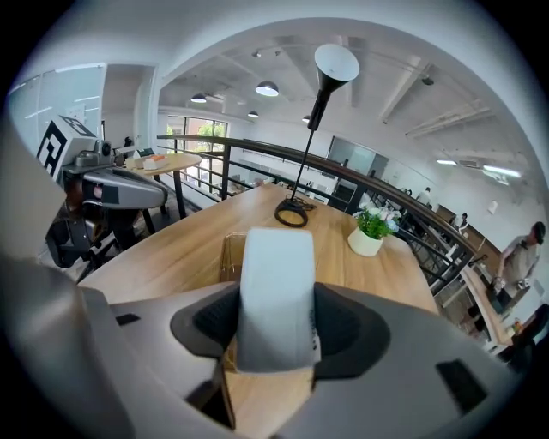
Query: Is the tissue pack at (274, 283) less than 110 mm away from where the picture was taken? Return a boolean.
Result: true
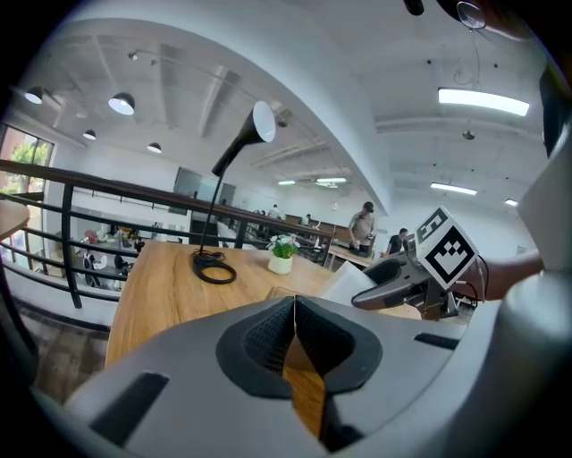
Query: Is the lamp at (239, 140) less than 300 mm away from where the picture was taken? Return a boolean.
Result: false
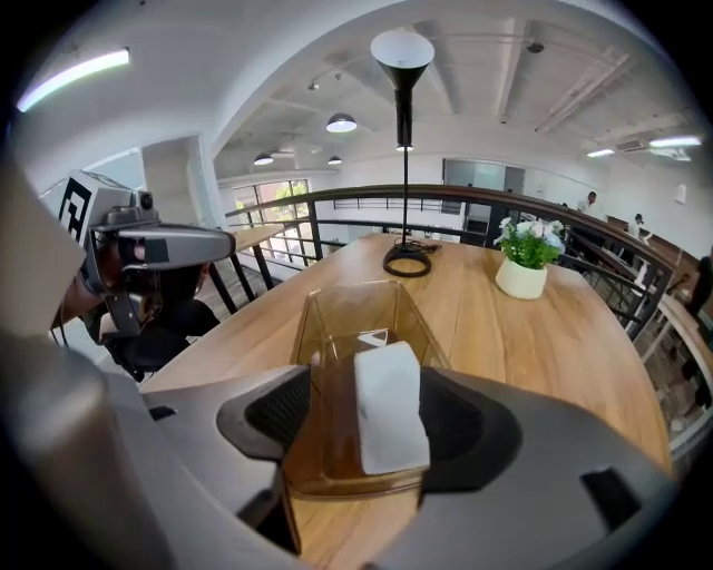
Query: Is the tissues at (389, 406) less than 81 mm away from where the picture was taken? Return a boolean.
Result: false
